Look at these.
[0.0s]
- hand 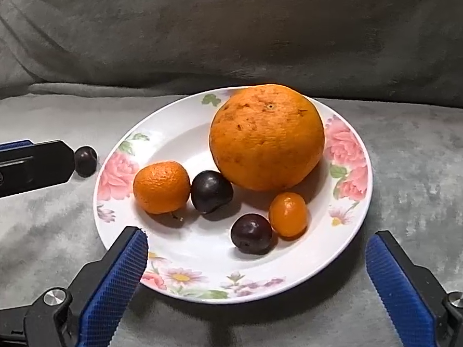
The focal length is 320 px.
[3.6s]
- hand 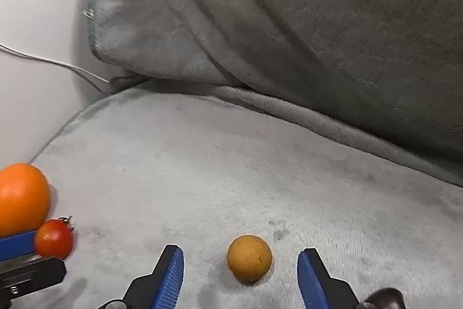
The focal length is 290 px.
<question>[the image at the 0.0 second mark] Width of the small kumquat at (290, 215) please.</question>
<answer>2.3 centimeters</answer>
